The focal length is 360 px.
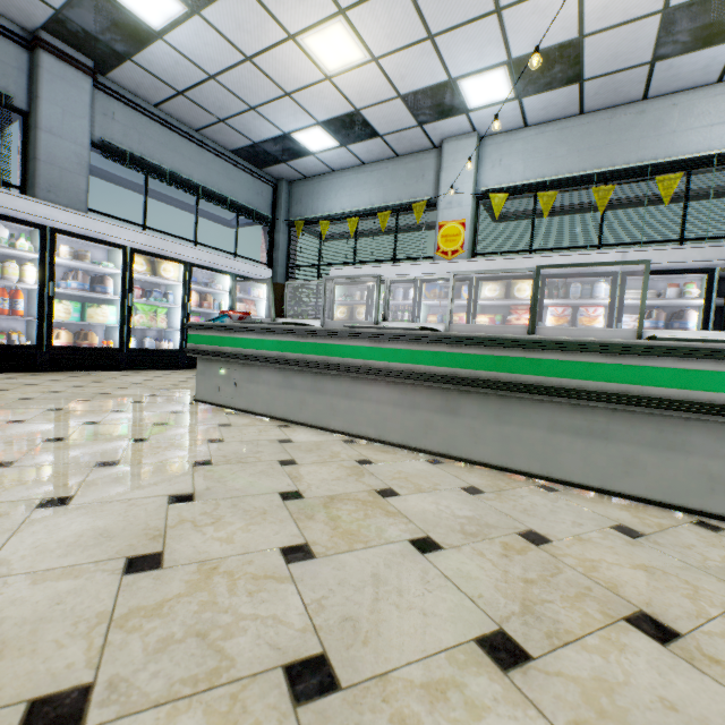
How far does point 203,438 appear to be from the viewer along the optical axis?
236 centimetres

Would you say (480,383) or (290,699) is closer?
(290,699)

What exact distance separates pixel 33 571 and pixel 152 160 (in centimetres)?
823

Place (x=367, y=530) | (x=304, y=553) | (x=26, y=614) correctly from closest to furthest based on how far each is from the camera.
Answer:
(x=26, y=614), (x=304, y=553), (x=367, y=530)

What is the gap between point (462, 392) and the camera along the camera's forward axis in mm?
2264

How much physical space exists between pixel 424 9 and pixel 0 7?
19.2 ft

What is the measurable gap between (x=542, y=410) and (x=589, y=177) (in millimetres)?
6264

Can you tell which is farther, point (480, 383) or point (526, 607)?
point (480, 383)

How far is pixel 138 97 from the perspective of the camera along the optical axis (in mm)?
6777

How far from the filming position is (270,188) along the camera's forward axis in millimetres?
9656

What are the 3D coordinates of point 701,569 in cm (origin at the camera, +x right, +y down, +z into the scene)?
(116, 71, 124)

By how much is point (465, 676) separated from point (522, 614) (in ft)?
0.94

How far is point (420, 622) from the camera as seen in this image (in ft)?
2.96

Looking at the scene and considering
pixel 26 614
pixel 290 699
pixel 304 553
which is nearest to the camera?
pixel 290 699

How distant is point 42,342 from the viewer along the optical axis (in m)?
4.97

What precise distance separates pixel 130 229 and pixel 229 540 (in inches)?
246

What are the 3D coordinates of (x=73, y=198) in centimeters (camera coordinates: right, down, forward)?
(-468, -264, 586)

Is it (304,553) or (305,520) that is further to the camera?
(305,520)

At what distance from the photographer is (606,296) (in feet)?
18.0

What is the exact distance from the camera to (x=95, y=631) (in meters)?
0.81

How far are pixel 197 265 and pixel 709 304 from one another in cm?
794

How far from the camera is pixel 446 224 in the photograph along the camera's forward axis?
7.38m

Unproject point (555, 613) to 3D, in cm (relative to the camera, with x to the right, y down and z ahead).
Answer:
(52, 67, 97)
